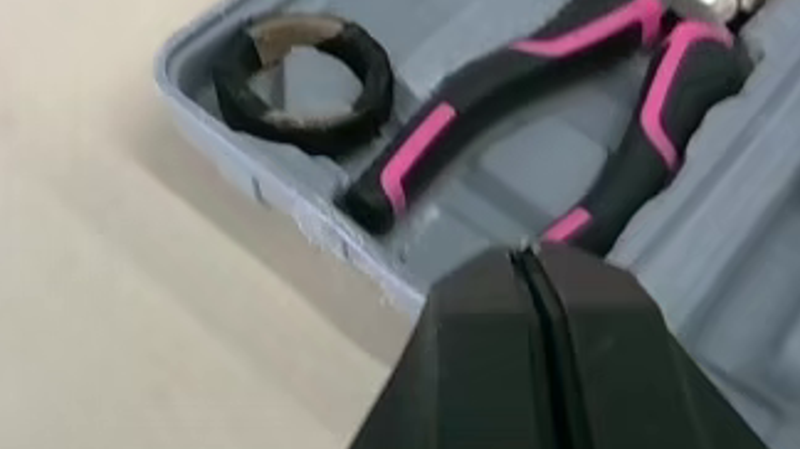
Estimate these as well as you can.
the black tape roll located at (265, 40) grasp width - 4 cm.
